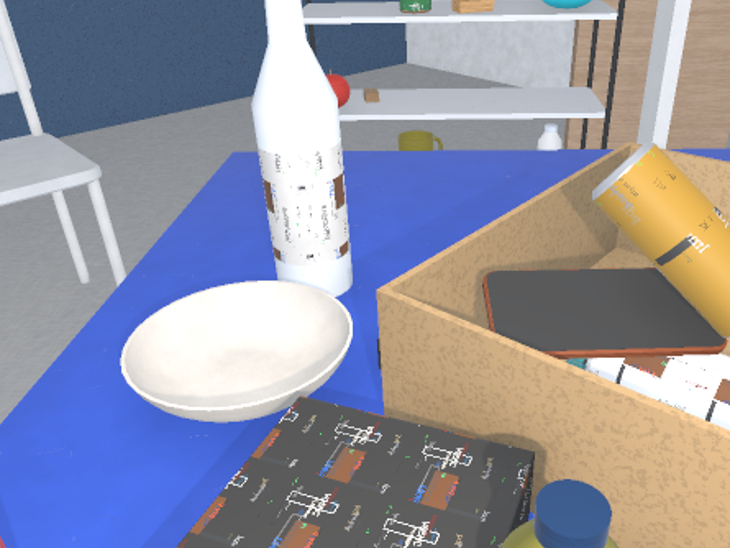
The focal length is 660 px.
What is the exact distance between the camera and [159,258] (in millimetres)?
764

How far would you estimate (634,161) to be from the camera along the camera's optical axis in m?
0.404

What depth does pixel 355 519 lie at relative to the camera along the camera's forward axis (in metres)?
0.348

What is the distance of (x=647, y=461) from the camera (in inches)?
13.06

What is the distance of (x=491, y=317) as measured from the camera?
0.448m

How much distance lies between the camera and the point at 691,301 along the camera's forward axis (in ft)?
1.370

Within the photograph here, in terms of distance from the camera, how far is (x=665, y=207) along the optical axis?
400mm

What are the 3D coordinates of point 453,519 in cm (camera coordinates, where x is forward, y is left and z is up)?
(34.2, -4.7, -13.0)

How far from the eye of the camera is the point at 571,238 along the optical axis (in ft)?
2.039

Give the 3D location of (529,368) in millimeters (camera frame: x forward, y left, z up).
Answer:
(365, -93, -53)
